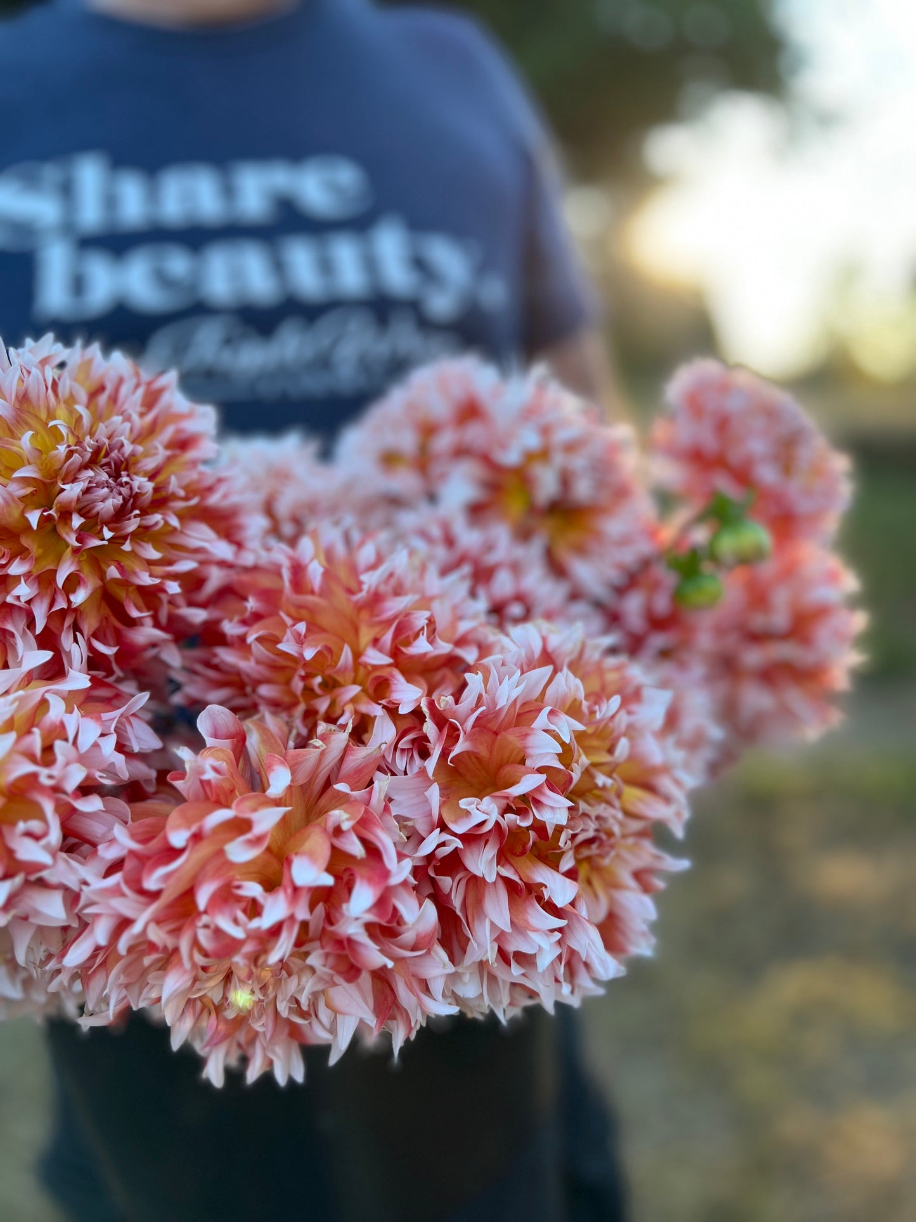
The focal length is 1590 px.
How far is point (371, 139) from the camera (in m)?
1.009
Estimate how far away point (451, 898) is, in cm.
55.2
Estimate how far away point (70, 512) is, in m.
0.561
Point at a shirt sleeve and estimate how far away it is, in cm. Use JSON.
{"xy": [542, 219], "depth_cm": 112.2}
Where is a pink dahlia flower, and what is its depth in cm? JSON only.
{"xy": [532, 814], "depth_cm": 55.1}
